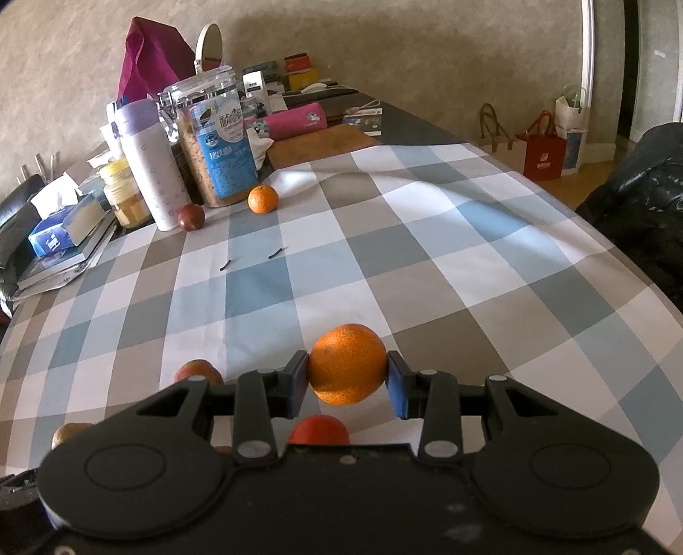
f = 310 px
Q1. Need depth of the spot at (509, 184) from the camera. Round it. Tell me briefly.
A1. The spot at (509, 184) is at a depth of 0.37 m.

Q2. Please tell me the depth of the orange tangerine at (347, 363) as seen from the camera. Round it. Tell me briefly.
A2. Seen from the camera, the orange tangerine at (347, 363) lies at a depth of 0.12 m.

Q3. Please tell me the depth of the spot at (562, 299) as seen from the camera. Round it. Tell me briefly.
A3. Looking through the camera, the spot at (562, 299) is about 0.23 m away.

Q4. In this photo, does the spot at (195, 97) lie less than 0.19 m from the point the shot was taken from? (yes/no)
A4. No.

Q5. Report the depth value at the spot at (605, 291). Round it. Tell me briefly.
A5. Along the camera's viewing axis, the spot at (605, 291) is 0.22 m out.

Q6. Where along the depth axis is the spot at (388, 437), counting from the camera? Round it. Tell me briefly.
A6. From the viewpoint of this photo, the spot at (388, 437) is 0.17 m away.

